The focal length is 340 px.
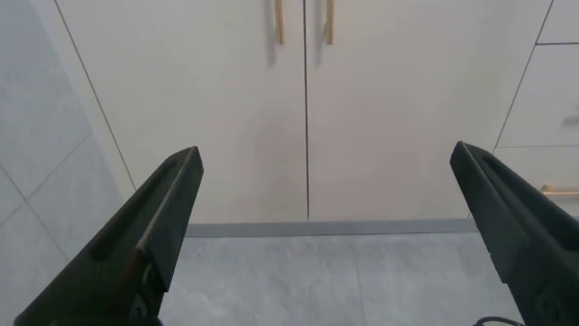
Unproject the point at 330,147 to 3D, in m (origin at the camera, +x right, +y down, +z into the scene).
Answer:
(0.090, -0.033, 0.728)

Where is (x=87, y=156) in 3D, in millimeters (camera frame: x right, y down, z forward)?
(-411, -12, 695)

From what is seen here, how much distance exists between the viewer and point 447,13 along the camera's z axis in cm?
54.9

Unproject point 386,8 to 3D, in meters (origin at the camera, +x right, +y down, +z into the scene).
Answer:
(0.160, -0.253, 0.547)

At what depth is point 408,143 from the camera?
2.343ft

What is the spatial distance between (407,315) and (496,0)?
68.0 cm

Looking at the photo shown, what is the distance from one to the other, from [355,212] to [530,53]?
1.646ft

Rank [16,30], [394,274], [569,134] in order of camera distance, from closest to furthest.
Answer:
[16,30] < [569,134] < [394,274]

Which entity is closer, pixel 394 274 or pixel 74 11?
pixel 74 11

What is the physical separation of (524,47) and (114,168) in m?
0.87

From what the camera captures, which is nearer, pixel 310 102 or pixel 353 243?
pixel 310 102

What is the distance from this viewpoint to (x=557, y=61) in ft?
1.95

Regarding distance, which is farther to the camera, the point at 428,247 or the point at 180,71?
the point at 428,247

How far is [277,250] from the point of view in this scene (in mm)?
960

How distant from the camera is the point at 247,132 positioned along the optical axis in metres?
0.71

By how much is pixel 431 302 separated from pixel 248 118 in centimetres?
62.4

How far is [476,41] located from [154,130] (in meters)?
0.64

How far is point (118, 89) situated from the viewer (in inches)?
25.73

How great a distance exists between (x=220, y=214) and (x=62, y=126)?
1.291 feet

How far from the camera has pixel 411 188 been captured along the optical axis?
2.622ft

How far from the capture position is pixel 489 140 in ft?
2.31

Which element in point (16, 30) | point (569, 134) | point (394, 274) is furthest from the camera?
point (394, 274)

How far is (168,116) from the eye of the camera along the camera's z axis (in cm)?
68.7
